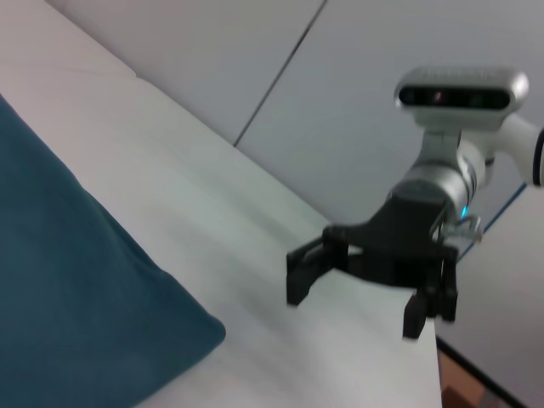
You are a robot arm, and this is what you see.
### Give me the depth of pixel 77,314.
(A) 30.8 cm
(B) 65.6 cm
A

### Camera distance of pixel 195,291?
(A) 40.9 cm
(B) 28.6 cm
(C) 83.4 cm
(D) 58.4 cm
A

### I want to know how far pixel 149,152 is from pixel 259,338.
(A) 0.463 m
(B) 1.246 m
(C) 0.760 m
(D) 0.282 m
D

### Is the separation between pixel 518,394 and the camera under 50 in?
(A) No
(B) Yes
B

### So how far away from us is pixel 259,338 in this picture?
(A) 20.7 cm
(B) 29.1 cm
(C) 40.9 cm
C

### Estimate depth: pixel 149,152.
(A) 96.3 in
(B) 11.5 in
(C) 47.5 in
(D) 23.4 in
D

